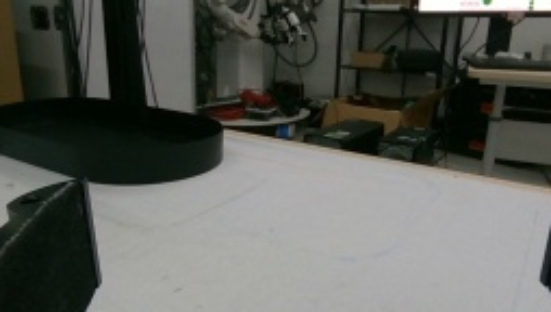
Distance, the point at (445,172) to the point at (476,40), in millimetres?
roughly 2807 millimetres
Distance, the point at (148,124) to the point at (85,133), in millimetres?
roughly 72 millimetres
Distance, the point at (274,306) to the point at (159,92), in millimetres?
roughly 1860 millimetres
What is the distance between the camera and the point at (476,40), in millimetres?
roughly 2928 millimetres
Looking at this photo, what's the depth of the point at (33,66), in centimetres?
roughly 164.6 centimetres
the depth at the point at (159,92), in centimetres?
roughly 198.8 centimetres
